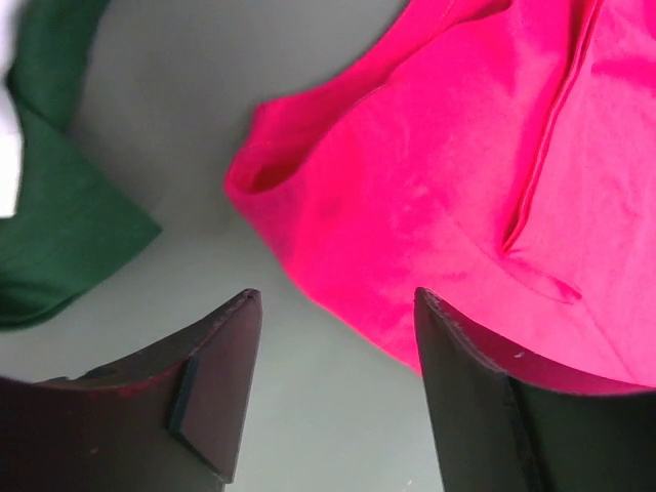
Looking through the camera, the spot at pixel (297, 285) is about 0.192 meters away.
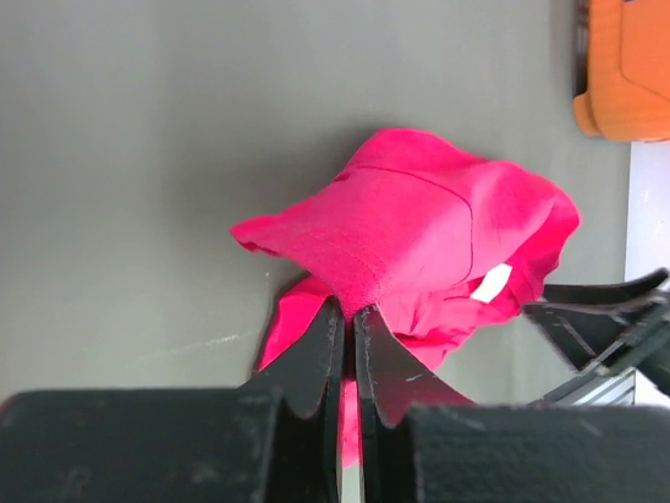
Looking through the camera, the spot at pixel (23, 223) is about 0.255 meters away.
